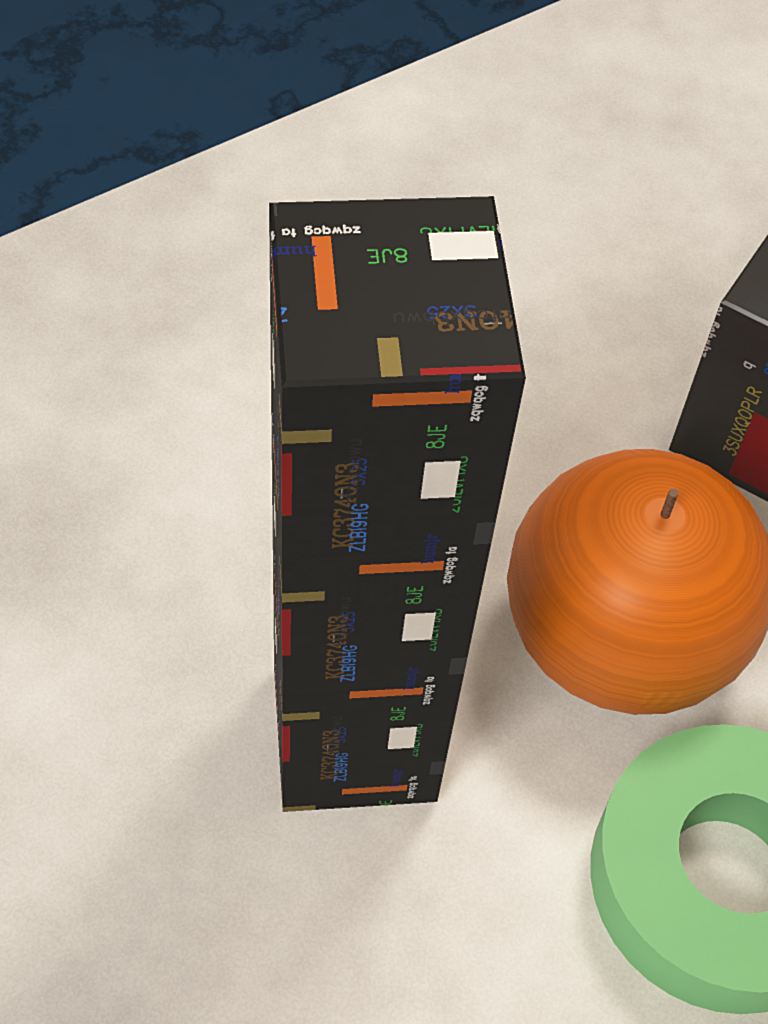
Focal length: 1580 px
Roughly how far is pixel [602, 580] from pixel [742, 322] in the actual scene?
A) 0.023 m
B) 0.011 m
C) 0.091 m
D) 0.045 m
C
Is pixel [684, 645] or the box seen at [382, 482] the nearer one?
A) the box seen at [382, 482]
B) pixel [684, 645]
A
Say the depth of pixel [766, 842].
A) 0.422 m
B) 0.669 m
A
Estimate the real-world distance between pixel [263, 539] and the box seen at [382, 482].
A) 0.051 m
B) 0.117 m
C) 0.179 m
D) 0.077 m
C
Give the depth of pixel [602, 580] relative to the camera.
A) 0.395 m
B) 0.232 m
A
